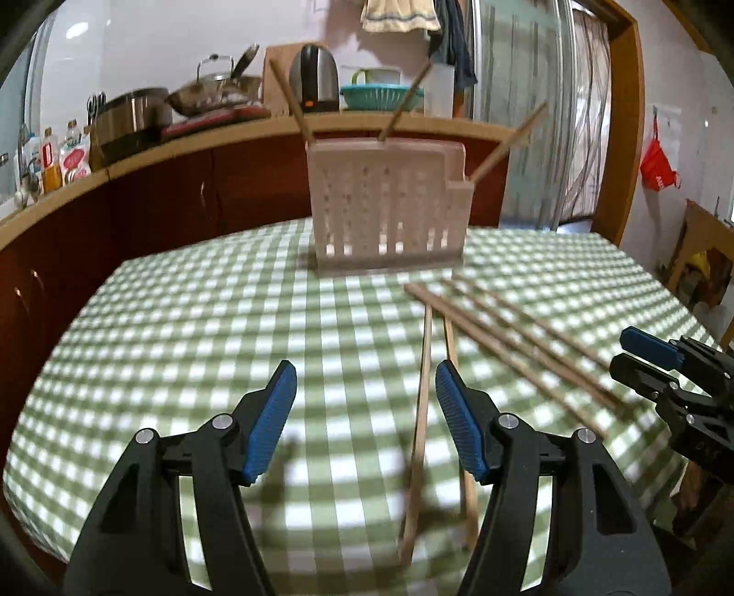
camera to the spot at pixel (348, 478) distance pls Answer: roughly 13.8 centimeters
Depth of the spot at pixel (311, 292) from the viewer? Answer: roughly 29.2 centimeters
Could you estimate how far the spot at pixel (228, 316) is from the camera? Answer: roughly 25.8 centimeters
Which one's nearer, the spot at pixel (524, 226) or the spot at pixel (408, 356)? Answer: the spot at pixel (408, 356)
Kindly provide the distance between the spot at pixel (408, 356) and the spot at pixel (350, 92). Answer: roughly 86.1 centimeters
closer one? the spot at pixel (594, 332) / the spot at pixel (350, 92) Answer: the spot at pixel (594, 332)
The spot at pixel (524, 226) to the spot at pixel (348, 478), how far? Answer: roughly 181.9 centimeters
